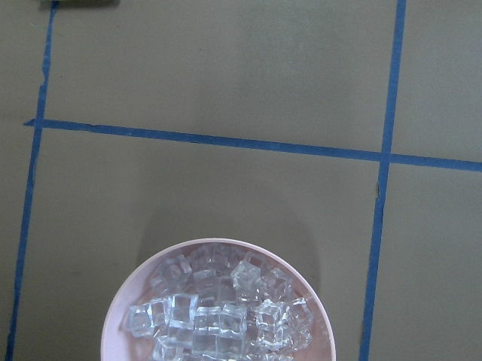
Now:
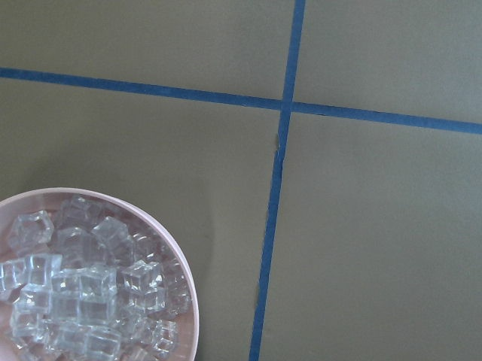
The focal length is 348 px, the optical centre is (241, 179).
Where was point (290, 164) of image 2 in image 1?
[390, 210]
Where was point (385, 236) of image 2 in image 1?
out of view
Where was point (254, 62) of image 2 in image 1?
[355, 119]
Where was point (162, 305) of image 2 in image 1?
[286, 341]
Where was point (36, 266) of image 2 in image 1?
[178, 305]
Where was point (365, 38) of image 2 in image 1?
[456, 96]
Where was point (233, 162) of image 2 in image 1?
[336, 208]
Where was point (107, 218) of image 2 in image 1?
[241, 262]
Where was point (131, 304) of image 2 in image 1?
[259, 339]
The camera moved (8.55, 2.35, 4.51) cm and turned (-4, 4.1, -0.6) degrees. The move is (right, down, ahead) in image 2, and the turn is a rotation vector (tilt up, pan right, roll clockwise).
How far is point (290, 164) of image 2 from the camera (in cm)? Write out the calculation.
Match in image 1: (390, 210)
Lens distortion: small
With the camera's turn undone = (390, 210) rotated by (4, -4.1, 0.6) degrees = (361, 186)
Parallax in x = 361 - 290 = 71 px
Pixels from centre = 361 - 241 = 120 px
Depth = (focal length * move right - pixels from centre * move ahead) / parallax = (348 * 8.55 - 120 * 4.51) / 71 = (2975.4 - 541.2) / 71 = 2434.2 / 71 = 34.3 cm
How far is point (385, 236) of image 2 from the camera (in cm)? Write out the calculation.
Match in image 1: out of view, so can't triangulate
Depth: about 34.7 cm
